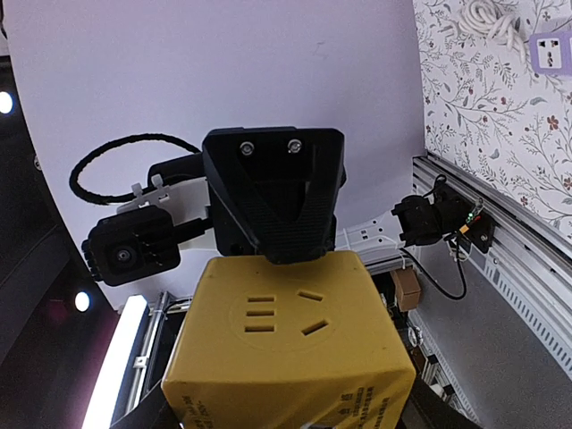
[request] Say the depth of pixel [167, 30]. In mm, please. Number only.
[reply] 522
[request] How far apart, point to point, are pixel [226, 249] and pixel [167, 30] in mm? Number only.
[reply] 575
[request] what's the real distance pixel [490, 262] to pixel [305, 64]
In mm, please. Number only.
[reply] 531
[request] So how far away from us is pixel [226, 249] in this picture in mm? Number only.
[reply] 166
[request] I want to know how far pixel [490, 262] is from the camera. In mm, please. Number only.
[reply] 460
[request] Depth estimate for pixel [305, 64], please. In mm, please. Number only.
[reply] 588
